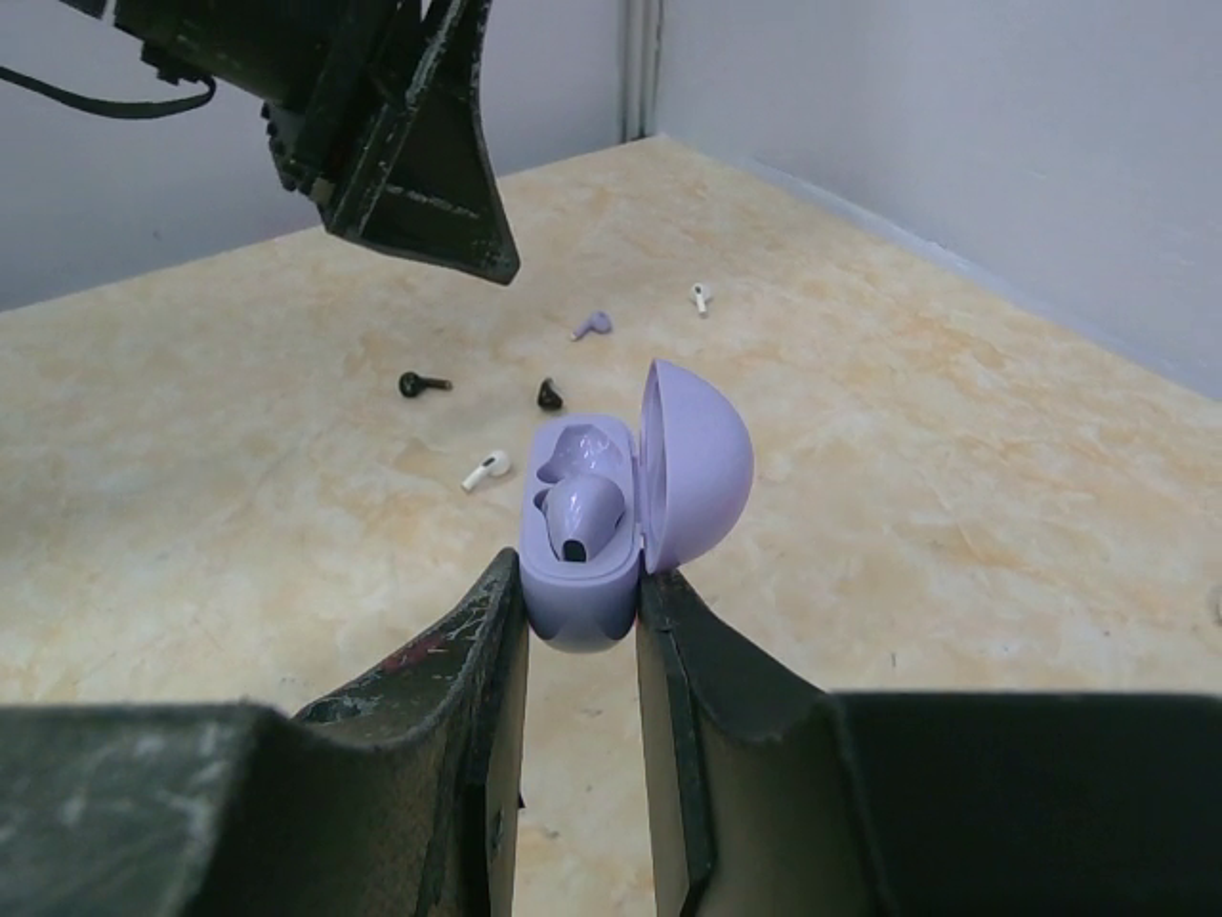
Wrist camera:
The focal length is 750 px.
> If you set aside whichever of the tiny white earbud at x=493, y=467 and the lid is farther from the camera, is the lid what remains?
Yes
> Which way would a fan aimed from the tiny white earbud at x=493, y=467 at the lid push the air, left or right as seen by the camera?
Right
> If the tiny white earbud at x=493, y=467 and the lid were lined up directly in front of the lens without changing how far each is from it, which would be at least partly hidden, the tiny white earbud at x=493, y=467 or the lid?
The tiny white earbud
> A vertical partition drawn in the image halfway between the lid and the tiny white earbud at x=493, y=467 splits the picture in two. Which part holds the lid: right or left?
Right
